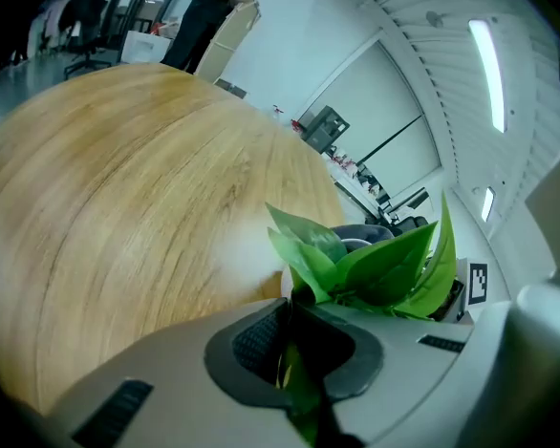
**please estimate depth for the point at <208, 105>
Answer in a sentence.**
The estimated depth of the point at <208, 105> from the camera is 34 cm.

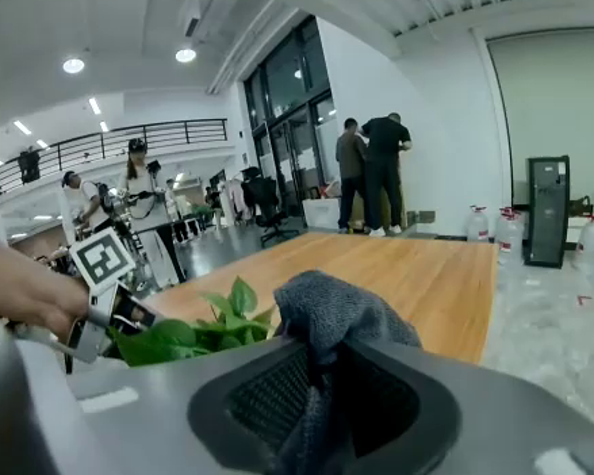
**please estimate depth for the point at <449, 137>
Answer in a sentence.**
The estimated depth of the point at <449, 137> from the camera is 194 cm.

